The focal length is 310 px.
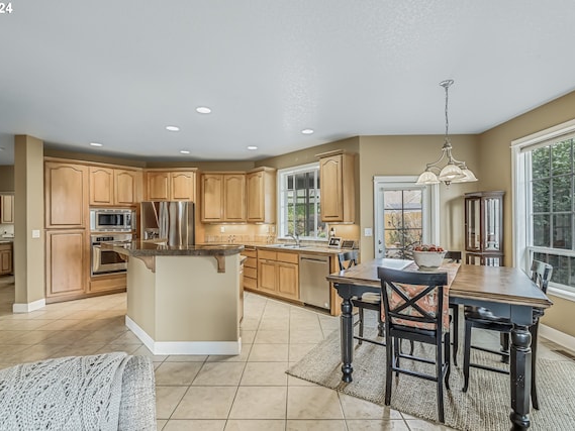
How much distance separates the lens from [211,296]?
9.88ft

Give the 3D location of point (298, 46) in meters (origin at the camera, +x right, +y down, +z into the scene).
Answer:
(0.08, -1.23, 2.22)

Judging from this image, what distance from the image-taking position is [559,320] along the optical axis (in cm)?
323

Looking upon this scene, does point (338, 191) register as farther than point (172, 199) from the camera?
No

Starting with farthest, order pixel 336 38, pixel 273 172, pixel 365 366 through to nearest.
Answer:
pixel 273 172 → pixel 365 366 → pixel 336 38

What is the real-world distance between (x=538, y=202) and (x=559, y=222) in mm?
388

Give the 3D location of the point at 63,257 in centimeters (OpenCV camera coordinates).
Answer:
(-362, 69, 498)

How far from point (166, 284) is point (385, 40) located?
281 centimetres

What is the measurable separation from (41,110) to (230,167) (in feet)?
11.0

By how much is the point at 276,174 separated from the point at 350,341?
400cm

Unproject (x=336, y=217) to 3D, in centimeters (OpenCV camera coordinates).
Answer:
(73, 3, 463)

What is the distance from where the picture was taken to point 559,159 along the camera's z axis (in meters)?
3.36

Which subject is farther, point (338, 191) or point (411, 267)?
point (338, 191)

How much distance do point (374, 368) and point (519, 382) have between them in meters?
1.12

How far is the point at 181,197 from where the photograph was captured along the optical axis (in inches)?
237

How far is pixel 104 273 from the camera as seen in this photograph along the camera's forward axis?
5.41 meters

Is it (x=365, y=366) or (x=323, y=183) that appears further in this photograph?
(x=323, y=183)

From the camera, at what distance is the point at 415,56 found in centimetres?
235

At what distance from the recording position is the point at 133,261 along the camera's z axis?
3.58 meters

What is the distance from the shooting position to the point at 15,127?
162 inches

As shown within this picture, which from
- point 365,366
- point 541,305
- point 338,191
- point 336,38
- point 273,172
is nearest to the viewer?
point 541,305

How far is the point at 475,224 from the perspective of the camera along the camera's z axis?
4062 mm

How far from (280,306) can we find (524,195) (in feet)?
11.8
